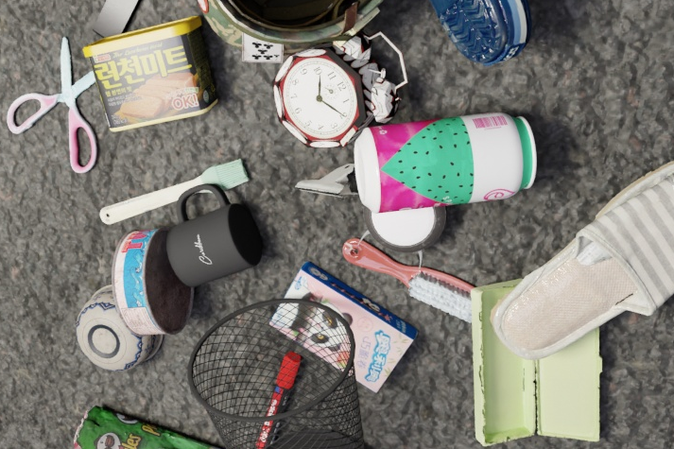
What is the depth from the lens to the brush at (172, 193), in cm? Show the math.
Edges: (99, 213), (246, 170)
Actual size across the view ≈ 19.0 cm
Apparent size = √((246 − 99)² + (213 − 170)²) = 153 px
Focal length ≈ 870 px
Distance = focal length × actual size / apparent size = 870 × 19.0 / 153 = 108.0 cm
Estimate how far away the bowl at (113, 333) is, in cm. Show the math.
Edges: (86, 301), (146, 360)
Actual size across the view ≈ 11.0 cm
Apparent size = √((146 − 86)² + (360 − 301)²) = 84 px
Distance = focal length × actual size / apparent size = 870 × 11.0 / 84 = 113.9 cm
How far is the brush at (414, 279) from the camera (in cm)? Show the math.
Edges: (342, 245), (471, 304)
Actual size across the view ≈ 15.9 cm
Apparent size = √((471 − 342)² + (304 − 245)²) = 142 px
Distance = focal length × actual size / apparent size = 870 × 15.9 / 142 = 97.4 cm
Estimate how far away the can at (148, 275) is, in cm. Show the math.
Edges: (152, 229), (152, 335)
Actual size across the view ≈ 12.8 cm
Apparent size = 335 − 229 = 106 px
Distance = focal length × actual size / apparent size = 870 × 12.8 / 106 = 105.1 cm
